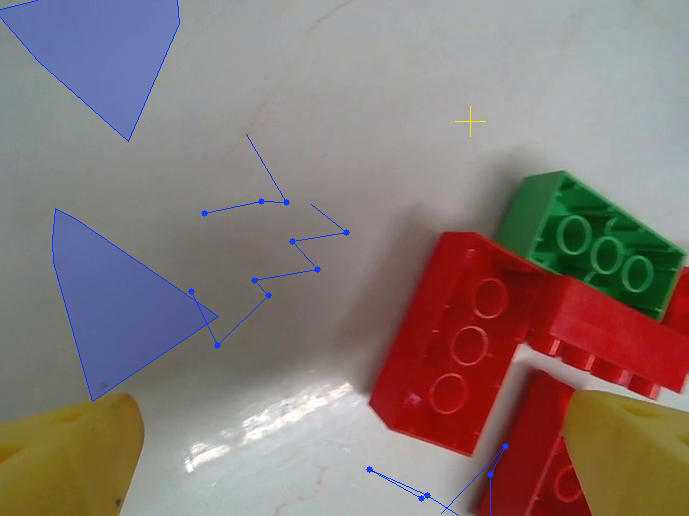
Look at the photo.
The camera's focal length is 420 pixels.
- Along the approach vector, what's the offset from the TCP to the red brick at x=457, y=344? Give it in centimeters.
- 4 cm
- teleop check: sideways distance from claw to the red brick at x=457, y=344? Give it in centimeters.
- 3 cm to the right
